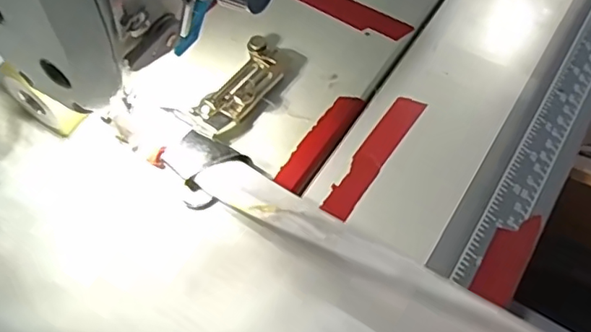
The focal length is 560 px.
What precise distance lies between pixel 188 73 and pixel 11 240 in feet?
0.46

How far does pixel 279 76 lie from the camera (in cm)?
34.3

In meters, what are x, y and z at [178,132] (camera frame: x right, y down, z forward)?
(-0.066, -0.019, 0.317)

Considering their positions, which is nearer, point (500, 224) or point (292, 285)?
point (292, 285)

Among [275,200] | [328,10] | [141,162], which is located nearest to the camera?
[275,200]

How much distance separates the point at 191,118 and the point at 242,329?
0.422 ft

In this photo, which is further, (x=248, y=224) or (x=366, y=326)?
(x=248, y=224)

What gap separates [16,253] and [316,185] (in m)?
0.16

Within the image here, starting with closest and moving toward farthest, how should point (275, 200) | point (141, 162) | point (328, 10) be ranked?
point (275, 200)
point (141, 162)
point (328, 10)

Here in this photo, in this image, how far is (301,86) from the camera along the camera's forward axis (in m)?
0.34

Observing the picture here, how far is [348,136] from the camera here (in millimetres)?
325

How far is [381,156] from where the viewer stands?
32.1cm

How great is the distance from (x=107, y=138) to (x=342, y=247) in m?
0.16

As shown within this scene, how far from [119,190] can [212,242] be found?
63 millimetres

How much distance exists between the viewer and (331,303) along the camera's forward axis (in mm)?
261

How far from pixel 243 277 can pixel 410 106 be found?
14.6 centimetres

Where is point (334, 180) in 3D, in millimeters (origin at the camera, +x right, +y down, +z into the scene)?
(22, 8, 310)

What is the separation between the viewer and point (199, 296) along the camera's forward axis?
10.64 inches

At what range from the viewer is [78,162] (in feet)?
1.05

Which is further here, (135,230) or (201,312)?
(135,230)

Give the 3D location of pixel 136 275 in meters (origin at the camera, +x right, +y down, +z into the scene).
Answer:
(-0.080, 0.055, 0.281)

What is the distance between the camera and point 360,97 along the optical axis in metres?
0.34

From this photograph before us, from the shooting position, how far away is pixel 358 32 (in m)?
0.37
